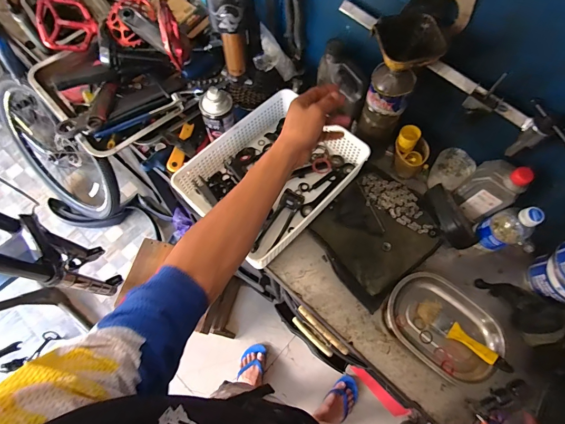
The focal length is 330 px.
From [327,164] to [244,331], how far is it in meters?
0.964

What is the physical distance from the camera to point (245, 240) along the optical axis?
1.466ft

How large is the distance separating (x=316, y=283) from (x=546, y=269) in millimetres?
425

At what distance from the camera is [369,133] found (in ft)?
2.108

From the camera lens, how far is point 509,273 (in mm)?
657

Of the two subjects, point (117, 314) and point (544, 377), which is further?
point (544, 377)

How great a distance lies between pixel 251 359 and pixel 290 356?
0.531 ft

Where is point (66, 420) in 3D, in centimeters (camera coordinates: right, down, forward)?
(-13.2, 12.8, 20.4)

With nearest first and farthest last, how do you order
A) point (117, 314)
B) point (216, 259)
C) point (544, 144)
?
point (117, 314), point (216, 259), point (544, 144)

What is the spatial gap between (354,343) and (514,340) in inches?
11.92

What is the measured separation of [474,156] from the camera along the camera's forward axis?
0.618 meters

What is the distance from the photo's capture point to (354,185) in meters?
0.701

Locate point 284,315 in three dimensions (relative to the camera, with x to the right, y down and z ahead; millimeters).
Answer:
(7, 327, 1037)

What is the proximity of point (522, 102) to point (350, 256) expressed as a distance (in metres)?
0.385

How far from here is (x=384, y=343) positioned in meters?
0.605

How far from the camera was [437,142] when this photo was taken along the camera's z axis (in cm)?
64.4

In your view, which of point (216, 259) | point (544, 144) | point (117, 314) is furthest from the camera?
point (544, 144)

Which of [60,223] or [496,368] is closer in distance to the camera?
[496,368]

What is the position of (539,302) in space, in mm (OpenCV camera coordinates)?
(476, 168, 589)

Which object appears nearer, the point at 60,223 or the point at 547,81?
the point at 547,81

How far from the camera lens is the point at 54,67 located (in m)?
0.727

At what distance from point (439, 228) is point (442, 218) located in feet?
0.071

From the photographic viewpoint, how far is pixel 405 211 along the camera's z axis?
27.20 inches
